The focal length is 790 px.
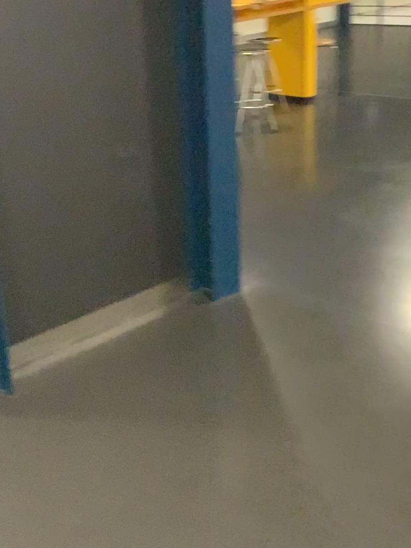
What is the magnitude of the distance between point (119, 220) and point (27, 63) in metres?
0.71

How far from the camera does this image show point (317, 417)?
8.21 ft

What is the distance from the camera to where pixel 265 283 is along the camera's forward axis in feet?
11.3

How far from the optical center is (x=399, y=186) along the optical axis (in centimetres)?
456

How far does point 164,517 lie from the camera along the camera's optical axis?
2104mm

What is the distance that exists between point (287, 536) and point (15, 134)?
4.84ft

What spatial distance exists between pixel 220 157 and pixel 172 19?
0.55 meters

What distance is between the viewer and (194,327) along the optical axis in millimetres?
3076

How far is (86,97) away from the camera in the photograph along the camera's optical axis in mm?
2702

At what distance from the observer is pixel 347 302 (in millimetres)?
3236

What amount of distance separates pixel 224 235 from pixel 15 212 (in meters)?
0.90

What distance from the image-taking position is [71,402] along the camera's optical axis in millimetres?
2623

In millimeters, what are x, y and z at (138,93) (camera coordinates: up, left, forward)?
(659, 243, 2857)

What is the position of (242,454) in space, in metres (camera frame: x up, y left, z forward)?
(-0.52, -0.11, 2.34)

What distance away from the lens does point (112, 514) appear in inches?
83.5

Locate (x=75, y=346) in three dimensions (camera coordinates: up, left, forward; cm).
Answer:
(-27, 48, 293)
